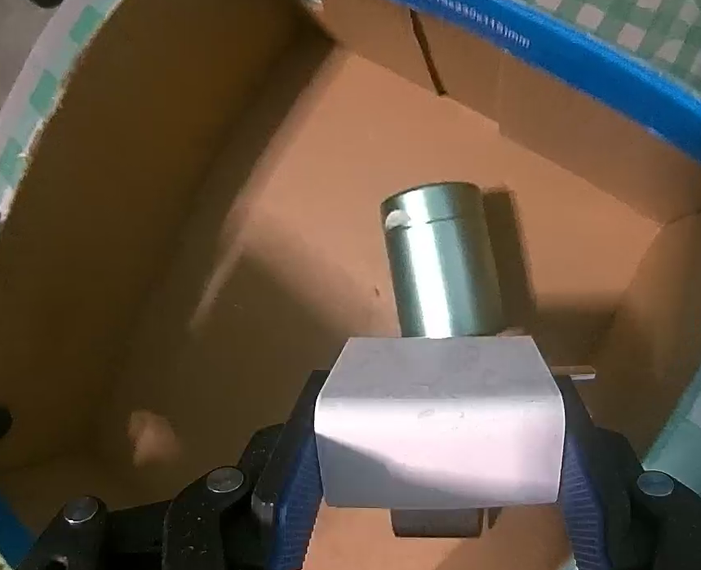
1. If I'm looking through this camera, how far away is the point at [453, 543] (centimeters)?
It's about 22.5 centimeters away.
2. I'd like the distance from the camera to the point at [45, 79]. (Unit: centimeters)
32.5 centimeters.
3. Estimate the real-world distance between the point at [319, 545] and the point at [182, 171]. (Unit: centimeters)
Roughly 20.9 centimeters.
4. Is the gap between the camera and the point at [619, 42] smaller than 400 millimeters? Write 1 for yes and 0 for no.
0
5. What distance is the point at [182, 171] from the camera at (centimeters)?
Close to 25.2 centimeters.
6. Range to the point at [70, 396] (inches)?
It's roughly 10.2 inches from the lens.
